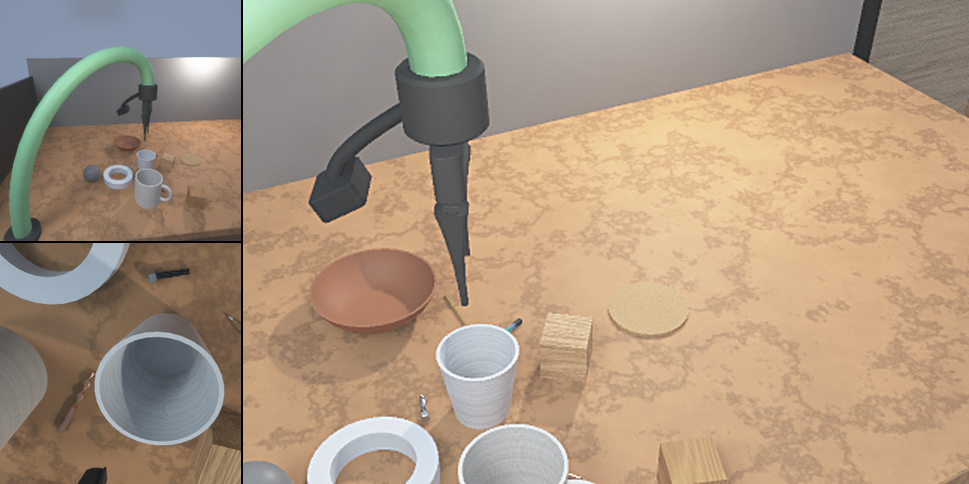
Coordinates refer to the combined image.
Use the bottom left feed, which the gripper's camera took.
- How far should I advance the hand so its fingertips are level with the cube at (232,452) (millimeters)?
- 103 mm
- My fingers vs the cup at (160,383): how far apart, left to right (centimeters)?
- 2 cm to the left
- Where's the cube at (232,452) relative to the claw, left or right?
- Right
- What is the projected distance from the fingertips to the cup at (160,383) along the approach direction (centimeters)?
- 13 cm
